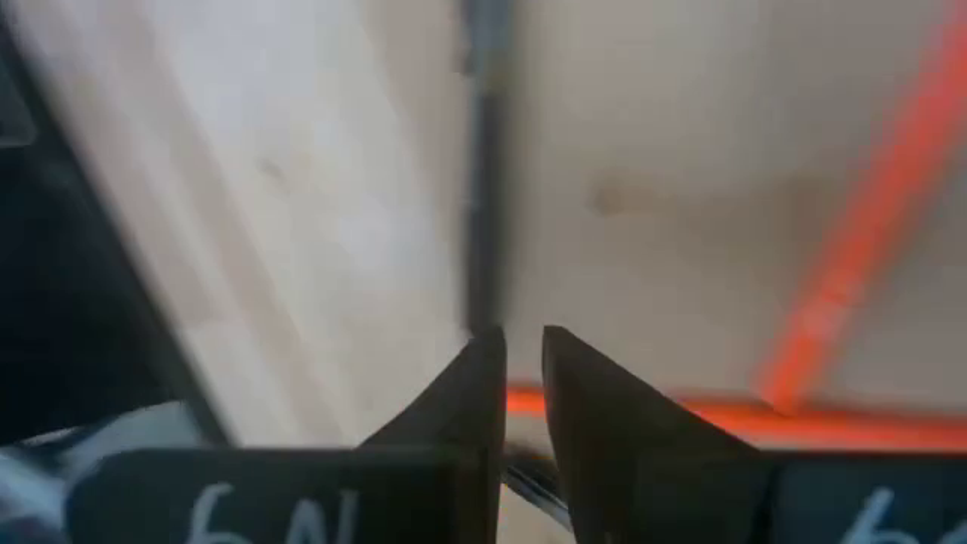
**Question:** How far is the orange pencil at [901, 180] displaced sideways from the gripper fingers, in centimeters?
**Answer:** right 7.3cm

**Question:** Give the depth of the orange pencil at [901, 180] relative to the camera. (in centimeters)
**Answer:** 9.7cm

